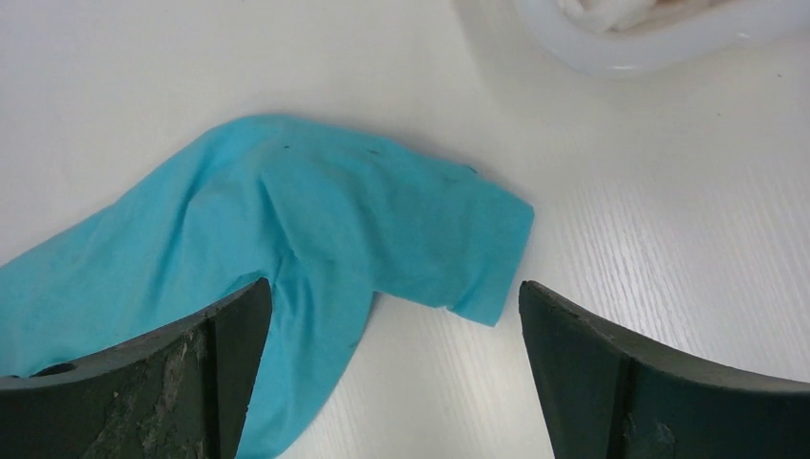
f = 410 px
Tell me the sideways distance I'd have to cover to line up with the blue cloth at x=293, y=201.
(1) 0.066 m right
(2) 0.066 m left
(2) 0.066 m left
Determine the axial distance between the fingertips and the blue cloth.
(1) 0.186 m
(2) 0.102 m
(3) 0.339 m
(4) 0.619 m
(2) 0.102 m
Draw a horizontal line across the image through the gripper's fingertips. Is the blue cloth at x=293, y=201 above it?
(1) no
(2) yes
(2) yes
